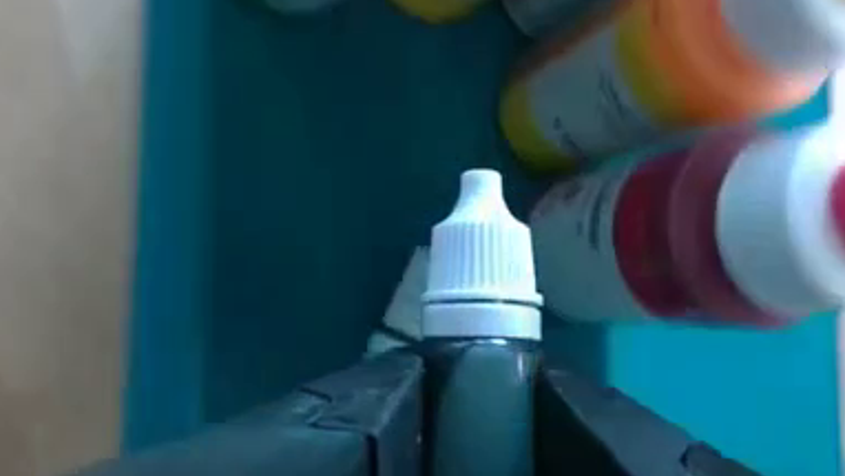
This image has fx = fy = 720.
To line up with the gripper, the teal bin at (282, 189) must be moved to the right in this image.
Since the white-capped bottle at (481, 355) won't move, the teal bin at (282, 189) must go to the right in the image to meet it.
Sliding the teal bin at (282, 189) over to the white-capped bottle at (481, 355) would move it in the image in this vertical direction: down.
